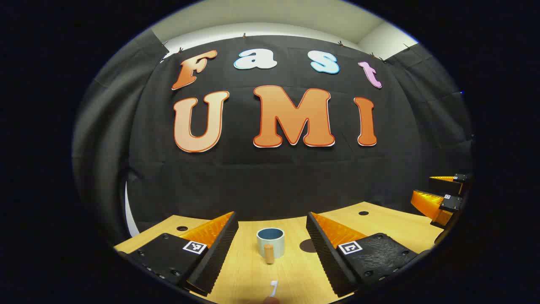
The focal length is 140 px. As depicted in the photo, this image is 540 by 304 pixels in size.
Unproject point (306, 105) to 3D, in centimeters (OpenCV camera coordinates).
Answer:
(17.5, -27.0, 58.5)

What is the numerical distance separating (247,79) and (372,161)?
848 millimetres

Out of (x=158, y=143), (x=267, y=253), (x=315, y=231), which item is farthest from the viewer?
(x=158, y=143)

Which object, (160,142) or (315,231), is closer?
(315,231)

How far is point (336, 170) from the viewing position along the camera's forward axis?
597 millimetres

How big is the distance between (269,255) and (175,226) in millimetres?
511

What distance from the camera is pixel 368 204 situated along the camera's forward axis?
0.572 metres

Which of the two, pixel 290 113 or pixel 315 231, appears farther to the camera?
pixel 290 113

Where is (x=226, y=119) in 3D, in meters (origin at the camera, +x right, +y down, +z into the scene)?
(-0.198, -0.185, 0.576)

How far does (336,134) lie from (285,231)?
0.556 metres

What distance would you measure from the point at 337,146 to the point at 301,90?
0.365m

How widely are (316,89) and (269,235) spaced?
2.486 ft

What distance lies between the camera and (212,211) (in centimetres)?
58.3

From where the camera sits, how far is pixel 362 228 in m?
0.371

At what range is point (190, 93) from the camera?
1.877 feet

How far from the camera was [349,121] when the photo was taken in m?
0.600

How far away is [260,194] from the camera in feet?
1.934

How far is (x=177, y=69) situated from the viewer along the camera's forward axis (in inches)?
22.40

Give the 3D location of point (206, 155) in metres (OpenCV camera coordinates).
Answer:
(-0.294, -0.001, 0.576)

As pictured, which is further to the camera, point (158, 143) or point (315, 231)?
point (158, 143)

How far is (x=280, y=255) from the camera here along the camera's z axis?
0.304 m

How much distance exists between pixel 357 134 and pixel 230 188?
70.5cm

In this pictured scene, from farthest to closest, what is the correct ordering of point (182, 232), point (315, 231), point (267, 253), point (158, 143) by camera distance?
point (158, 143)
point (182, 232)
point (267, 253)
point (315, 231)
